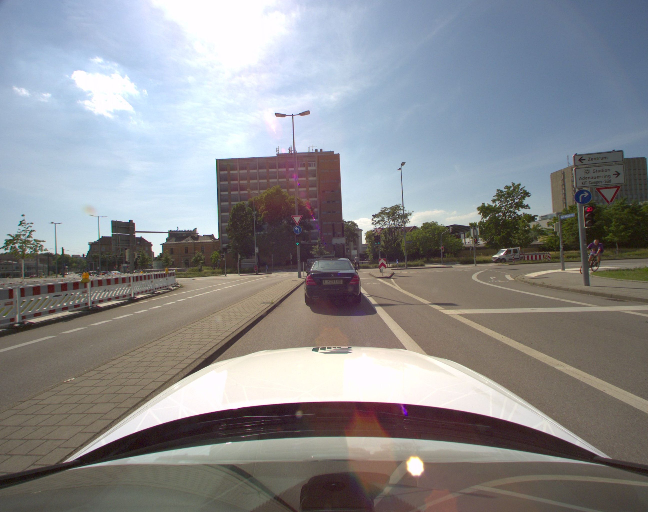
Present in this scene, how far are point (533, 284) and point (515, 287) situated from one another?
4.36ft

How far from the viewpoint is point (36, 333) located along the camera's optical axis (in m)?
6.06

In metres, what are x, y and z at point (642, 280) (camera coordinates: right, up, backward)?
(12.36, -1.02, -9.55)

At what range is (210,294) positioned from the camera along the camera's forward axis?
1180 centimetres

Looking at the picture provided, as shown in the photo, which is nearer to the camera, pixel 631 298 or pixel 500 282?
pixel 631 298

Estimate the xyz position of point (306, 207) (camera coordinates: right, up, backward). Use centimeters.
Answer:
(-585, 1198, -6286)

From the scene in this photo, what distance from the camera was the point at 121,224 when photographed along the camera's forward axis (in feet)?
75.2

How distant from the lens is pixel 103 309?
29.6 feet

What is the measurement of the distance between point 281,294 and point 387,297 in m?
4.04

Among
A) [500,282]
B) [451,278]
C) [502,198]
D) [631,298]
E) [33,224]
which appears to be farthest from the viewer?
[502,198]

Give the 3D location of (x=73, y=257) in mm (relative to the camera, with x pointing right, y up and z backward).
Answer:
(-62637, -679, -59654)

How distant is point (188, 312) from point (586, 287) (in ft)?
47.0

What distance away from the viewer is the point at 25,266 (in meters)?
18.1

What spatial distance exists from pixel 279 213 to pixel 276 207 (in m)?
5.39

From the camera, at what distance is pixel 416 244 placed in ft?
161

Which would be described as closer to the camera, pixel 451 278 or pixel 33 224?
pixel 451 278

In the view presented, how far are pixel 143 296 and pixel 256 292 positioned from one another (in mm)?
6459

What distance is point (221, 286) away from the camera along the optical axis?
16.0 meters

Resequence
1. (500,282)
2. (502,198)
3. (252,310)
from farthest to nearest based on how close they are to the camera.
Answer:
(502,198), (500,282), (252,310)

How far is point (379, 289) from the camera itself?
37.2ft

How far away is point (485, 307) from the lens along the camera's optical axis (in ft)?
22.9

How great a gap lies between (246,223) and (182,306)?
1893 inches

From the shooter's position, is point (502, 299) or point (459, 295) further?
point (459, 295)
